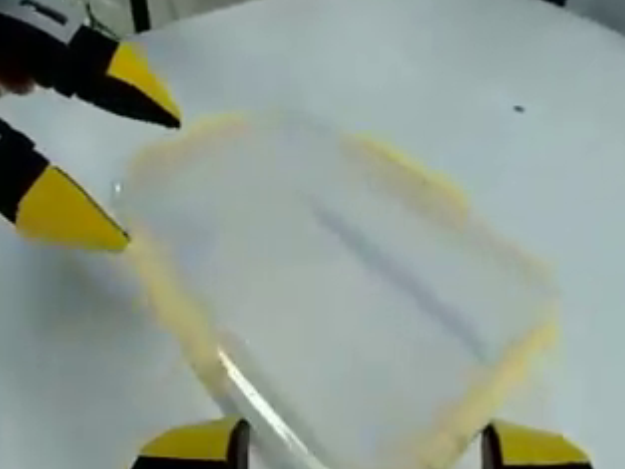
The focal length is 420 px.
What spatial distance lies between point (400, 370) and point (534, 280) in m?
0.10

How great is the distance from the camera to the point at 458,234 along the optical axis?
23.8 centimetres

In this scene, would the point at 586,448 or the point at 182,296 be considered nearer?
the point at 586,448

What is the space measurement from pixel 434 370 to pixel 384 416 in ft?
0.11

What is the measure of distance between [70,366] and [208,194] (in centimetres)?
13.8

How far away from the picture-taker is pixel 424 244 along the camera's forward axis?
234 millimetres

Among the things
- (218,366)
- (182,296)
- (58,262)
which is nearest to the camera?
(218,366)

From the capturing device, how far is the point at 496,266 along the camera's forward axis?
0.22m

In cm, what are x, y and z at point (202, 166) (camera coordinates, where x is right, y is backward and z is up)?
(-7.8, -29.2, 4.8)

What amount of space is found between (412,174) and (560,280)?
0.394 feet

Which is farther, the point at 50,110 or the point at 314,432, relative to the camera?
the point at 50,110

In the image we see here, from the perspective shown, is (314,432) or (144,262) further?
(144,262)

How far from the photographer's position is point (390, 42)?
1.514ft

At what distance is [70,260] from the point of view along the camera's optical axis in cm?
23.5

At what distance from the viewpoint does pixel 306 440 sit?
16.1 cm

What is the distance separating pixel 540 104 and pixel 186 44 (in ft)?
1.38

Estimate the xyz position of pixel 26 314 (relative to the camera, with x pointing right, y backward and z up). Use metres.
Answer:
(-0.171, -0.207, -0.046)

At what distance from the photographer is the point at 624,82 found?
0.43 metres

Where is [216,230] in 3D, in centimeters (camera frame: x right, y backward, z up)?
(-5.7, -24.7, 0.2)

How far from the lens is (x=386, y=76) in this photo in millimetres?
389

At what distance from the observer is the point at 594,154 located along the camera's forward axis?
11.79 inches

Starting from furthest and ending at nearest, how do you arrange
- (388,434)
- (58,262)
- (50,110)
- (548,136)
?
(50,110) > (548,136) > (58,262) > (388,434)

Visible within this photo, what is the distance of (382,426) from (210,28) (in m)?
0.54
